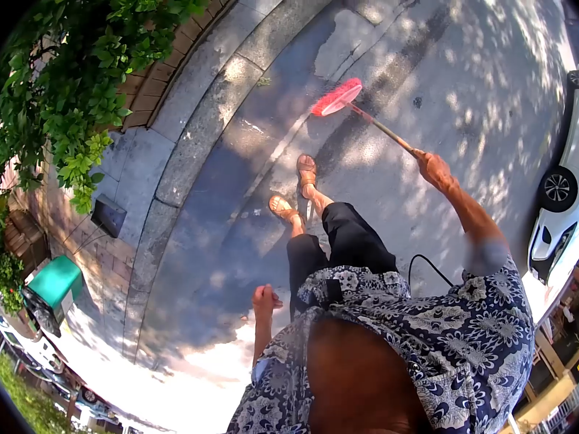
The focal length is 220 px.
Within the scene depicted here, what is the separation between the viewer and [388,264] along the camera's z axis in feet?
1.767

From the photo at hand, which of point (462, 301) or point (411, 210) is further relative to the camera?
point (411, 210)

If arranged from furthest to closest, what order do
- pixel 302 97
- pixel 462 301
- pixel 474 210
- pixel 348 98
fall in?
1. pixel 302 97
2. pixel 348 98
3. pixel 474 210
4. pixel 462 301

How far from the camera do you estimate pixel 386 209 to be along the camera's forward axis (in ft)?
4.955

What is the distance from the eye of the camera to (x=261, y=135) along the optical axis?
1.252 m

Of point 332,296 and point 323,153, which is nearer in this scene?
point 332,296

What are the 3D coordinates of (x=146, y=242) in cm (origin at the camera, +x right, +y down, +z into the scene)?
(-108.6, 19.4, 143.1)

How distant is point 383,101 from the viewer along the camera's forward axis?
1.163m

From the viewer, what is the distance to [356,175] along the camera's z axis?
1.368m

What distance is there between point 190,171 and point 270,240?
28.10 inches

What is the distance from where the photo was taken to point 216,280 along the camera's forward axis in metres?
1.709

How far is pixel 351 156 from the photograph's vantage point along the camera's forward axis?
4.277ft

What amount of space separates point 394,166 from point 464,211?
1099 mm

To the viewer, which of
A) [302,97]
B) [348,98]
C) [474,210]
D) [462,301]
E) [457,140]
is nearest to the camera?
[462,301]

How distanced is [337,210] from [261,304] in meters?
0.470

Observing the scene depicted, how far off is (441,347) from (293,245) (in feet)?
2.612

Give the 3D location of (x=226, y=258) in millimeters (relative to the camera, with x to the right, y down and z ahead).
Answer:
(-473, 310, 1599)

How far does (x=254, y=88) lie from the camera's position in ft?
3.670

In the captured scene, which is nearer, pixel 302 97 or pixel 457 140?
pixel 302 97

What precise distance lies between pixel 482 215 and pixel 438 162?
204 mm

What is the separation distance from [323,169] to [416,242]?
989mm

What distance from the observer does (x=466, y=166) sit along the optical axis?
4.437ft

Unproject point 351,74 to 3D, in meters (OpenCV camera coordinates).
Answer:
(0.364, -0.861, 1.102)
